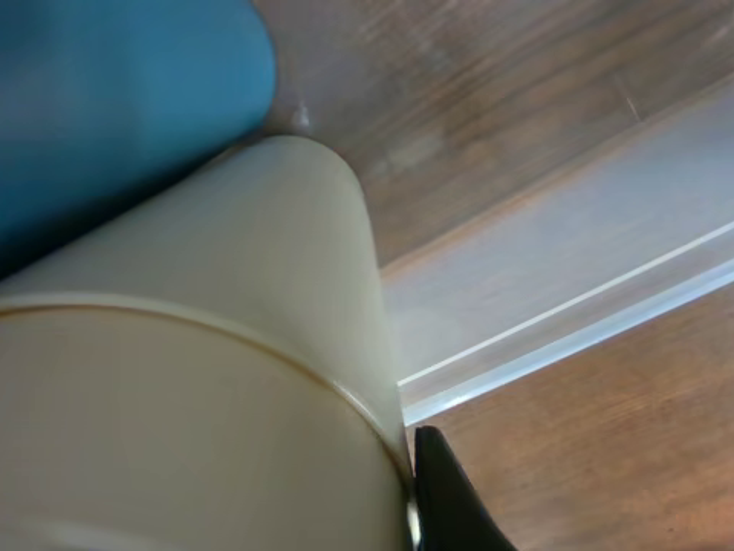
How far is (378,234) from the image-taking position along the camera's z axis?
0.790ft

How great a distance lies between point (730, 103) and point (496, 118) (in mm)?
96

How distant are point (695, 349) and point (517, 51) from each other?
17.7cm

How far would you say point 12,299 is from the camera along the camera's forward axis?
0.07 metres

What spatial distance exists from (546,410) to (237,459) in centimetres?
24.9

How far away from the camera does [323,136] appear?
0.734 ft

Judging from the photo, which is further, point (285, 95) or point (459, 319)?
point (459, 319)

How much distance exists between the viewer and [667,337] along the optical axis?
244mm

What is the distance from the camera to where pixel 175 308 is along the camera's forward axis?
78 mm

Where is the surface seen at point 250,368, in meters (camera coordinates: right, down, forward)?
(-0.017, 0.014, 0.076)

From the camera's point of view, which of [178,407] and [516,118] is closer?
[178,407]

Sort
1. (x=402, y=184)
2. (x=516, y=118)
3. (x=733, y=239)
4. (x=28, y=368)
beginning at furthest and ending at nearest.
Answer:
(x=402, y=184) → (x=516, y=118) → (x=733, y=239) → (x=28, y=368)

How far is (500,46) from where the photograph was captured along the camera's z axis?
0.20 meters

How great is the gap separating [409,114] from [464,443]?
0.19 metres

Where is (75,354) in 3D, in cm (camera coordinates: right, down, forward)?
(-3.8, 1.0, 6.8)

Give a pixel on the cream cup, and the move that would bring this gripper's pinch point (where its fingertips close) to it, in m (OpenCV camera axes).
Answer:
(149, 384), offset (-0.035, -0.020, -0.028)

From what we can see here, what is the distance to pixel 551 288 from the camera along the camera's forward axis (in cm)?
24.1

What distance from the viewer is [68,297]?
0.08 meters
